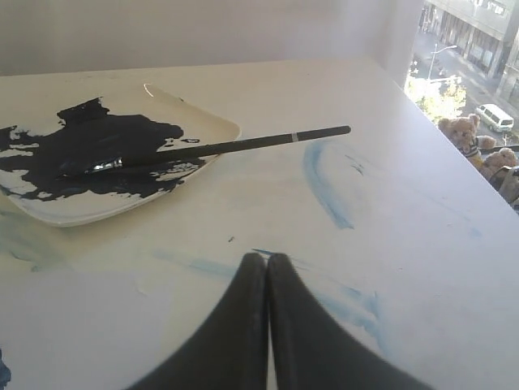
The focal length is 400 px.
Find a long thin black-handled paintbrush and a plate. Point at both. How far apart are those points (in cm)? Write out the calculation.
Long thin black-handled paintbrush: at (119, 162), depth ~ 41.9 cm
Plate: at (141, 121), depth ~ 52.2 cm
Difference in the image plane ~ 5.7 cm
Depth difference = 52.2 - 41.9 = 10.3 cm
Straight-line distance = sqrt(difference in the image plane**2 + depth difference**2) = sqrt(5.7**2 + 10.3**2) = 11.8 cm
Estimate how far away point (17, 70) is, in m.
0.761
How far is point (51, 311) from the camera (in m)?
0.293
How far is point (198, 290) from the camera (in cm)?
30.4
